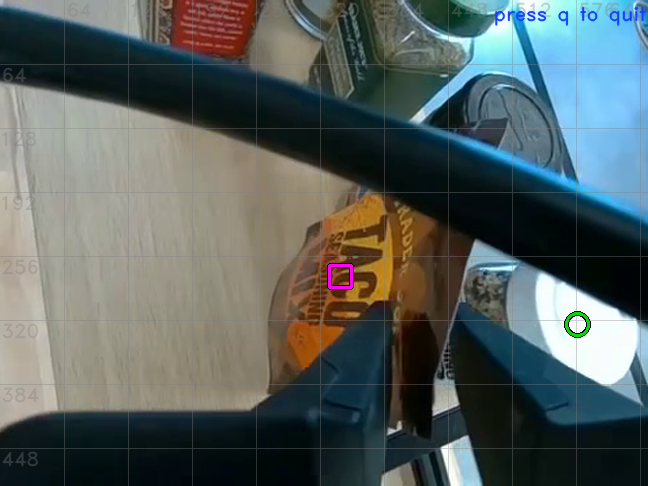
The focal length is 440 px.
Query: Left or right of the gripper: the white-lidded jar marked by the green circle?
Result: right
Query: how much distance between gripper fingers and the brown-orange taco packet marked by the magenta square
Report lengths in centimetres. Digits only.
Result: 2.9
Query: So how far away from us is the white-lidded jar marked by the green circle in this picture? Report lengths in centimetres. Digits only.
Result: 12.9
